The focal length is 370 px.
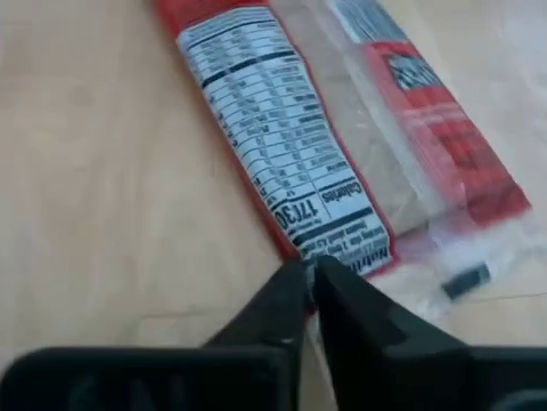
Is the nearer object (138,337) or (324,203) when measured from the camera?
(138,337)

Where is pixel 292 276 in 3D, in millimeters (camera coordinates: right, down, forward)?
(5, 17, 89)

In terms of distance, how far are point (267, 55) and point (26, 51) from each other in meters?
0.079

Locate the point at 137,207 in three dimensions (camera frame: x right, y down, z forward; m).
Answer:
(-0.039, 0.001, 0.105)

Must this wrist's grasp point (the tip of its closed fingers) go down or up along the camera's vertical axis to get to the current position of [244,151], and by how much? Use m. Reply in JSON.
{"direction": "up", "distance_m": 0.036}

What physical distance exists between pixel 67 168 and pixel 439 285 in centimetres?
11.7

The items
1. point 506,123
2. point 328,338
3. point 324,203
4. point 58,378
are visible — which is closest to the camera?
point 58,378

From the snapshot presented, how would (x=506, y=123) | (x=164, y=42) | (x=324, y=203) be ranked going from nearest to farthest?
(x=324, y=203) < (x=164, y=42) < (x=506, y=123)

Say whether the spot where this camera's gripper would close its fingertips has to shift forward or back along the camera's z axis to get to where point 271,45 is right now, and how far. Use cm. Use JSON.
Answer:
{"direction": "forward", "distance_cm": 2.1}

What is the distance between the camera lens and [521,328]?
0.120 m

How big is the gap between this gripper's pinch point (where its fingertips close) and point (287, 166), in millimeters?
32

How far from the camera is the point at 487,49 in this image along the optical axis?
19.3 centimetres

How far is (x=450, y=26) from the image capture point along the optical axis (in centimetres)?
19.4

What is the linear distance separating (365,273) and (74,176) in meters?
0.089

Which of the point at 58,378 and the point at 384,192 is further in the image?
the point at 384,192

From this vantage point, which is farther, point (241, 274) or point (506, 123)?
point (506, 123)

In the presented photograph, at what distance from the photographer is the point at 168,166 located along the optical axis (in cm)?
11.4

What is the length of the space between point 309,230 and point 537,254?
0.303 ft

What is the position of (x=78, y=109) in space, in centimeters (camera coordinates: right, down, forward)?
(-6.1, -3.0, 11.5)

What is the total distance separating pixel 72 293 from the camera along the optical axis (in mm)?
91

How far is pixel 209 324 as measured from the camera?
0.315 ft

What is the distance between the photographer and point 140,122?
0.389ft

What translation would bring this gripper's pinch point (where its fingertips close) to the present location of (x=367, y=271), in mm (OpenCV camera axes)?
(18, 1, 1)

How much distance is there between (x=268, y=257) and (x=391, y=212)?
0.136ft

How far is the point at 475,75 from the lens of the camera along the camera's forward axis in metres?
0.179

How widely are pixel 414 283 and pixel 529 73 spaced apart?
15.3 cm

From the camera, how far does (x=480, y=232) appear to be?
123 millimetres
